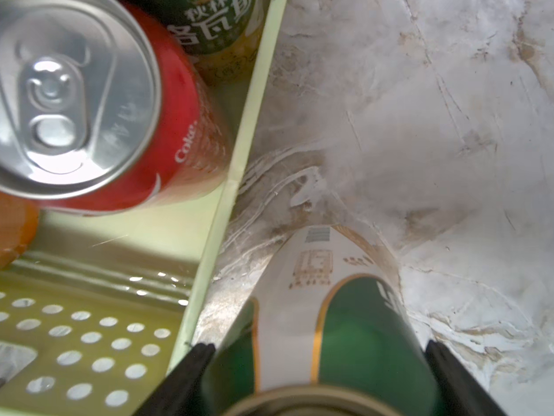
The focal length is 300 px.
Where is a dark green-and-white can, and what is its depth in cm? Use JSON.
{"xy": [319, 381], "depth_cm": 6.2}
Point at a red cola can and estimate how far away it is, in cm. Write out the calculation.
Location: (72, 110)
Edges: (40, 204), (117, 1)
Apparent size = √((117 − 40)² + (204 − 1)²) = 217 px
Real size ≈ 5.4 cm
Distance = focal length × real size / apparent size = 300 × 5.4 / 217 = 7.5 cm
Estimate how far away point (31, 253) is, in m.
0.18
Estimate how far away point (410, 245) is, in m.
0.22
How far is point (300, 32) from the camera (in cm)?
20.1
